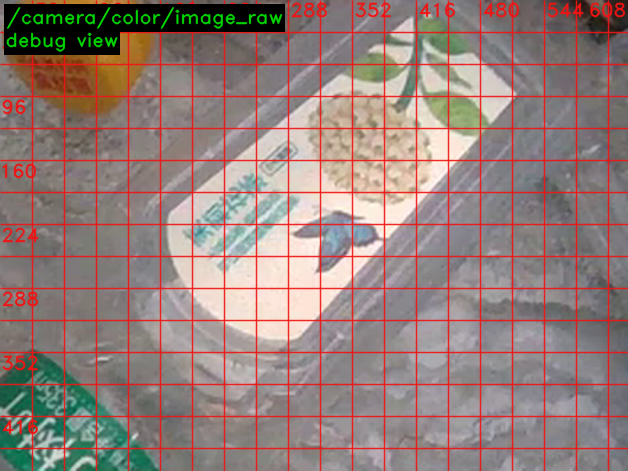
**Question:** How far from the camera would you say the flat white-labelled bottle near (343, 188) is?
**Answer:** I'd say 17.1 cm.

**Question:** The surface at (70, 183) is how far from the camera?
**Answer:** Somewhere near 21.8 cm.

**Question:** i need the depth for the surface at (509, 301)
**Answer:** It's about 25.3 cm away.

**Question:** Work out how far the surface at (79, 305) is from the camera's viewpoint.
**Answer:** About 15.4 cm from the camera.

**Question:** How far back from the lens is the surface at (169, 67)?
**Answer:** 24.2 cm or so.

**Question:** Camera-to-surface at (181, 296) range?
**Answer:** It's about 15.5 cm away.

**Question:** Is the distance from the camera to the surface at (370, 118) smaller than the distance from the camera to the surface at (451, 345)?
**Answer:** yes

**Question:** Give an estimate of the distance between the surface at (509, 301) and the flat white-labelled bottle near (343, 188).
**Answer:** That's roughly 9.8 cm.

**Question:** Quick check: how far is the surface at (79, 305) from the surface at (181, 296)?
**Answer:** Estimated: 1.8 cm.

